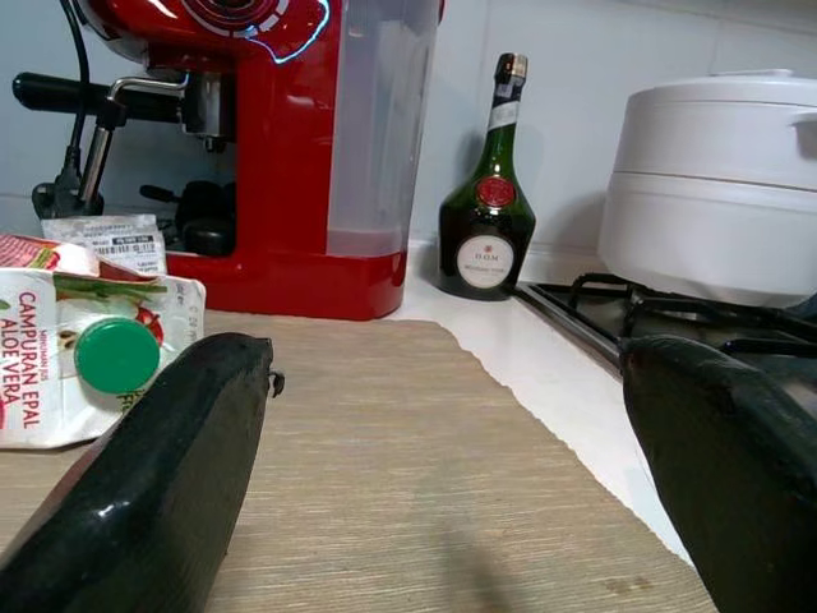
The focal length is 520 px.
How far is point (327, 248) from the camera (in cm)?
39.2
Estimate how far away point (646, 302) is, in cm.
41.2
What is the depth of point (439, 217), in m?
0.551
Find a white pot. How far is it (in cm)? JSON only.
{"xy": [724, 242], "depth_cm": 41.3}
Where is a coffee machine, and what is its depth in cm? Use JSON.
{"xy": [313, 83], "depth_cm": 35.9}
